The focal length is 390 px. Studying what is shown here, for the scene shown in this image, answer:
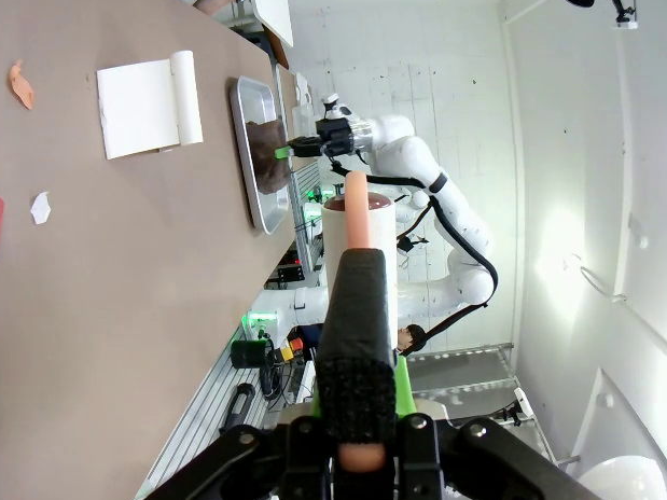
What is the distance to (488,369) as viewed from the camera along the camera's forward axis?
385.5 cm

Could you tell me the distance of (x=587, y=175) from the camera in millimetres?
2300

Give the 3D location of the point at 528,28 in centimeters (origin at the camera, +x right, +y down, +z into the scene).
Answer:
(169.0, -192.0, 271.3)

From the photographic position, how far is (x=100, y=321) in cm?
34.1

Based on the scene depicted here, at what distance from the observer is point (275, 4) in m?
1.259

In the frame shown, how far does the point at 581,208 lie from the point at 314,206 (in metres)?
1.927

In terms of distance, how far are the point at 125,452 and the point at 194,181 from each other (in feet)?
1.338

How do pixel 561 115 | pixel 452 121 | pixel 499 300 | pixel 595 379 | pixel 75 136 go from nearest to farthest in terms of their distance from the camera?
pixel 75 136 < pixel 595 379 < pixel 561 115 < pixel 452 121 < pixel 499 300

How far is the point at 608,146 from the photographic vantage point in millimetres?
1979

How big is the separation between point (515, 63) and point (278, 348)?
3.437 m

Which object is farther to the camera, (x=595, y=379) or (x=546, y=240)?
(x=546, y=240)

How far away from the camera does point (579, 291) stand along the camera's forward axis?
2.578m

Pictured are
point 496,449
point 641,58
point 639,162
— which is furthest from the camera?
point 639,162

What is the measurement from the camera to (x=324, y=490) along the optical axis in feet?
0.254

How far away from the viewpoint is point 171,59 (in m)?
0.376

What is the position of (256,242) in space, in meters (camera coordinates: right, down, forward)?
(-0.173, -0.016, 0.876)

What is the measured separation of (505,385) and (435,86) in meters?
3.016

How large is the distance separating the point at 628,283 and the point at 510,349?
7.869 ft

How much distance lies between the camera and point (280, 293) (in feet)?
3.787

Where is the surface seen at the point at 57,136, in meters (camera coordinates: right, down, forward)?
(-0.258, -0.107, 0.291)

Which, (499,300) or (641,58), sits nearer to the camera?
(641,58)

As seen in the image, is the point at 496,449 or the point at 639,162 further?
the point at 639,162

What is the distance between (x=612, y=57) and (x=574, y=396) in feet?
8.182
